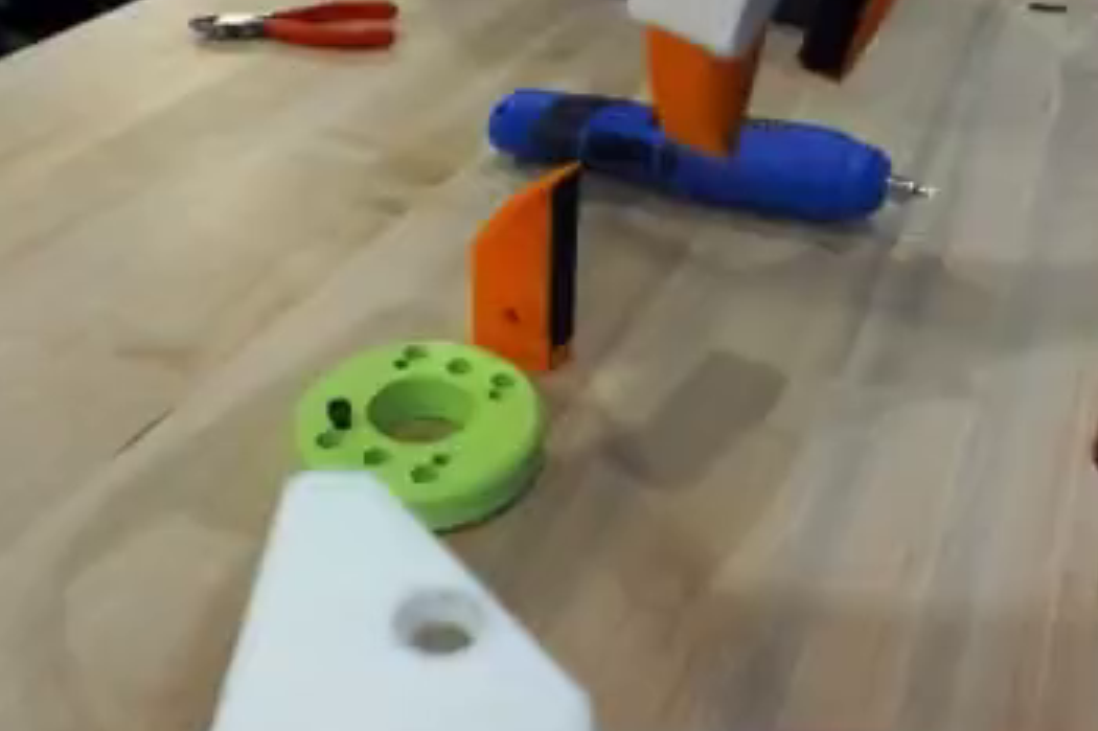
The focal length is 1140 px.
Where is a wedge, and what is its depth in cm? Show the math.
Location: (525, 265)
Edges: (471, 264), (575, 269)
Size in pixels = √((575 − 471)² + (269 − 264)²) = 104 px
Real size ≈ 4.1 cm
Depth = focal length × real size / size in pixels = 1140 × 4.1 / 104 = 44.9 cm
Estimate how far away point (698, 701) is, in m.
0.340
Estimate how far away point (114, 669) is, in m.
0.340
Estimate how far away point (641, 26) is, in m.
0.785
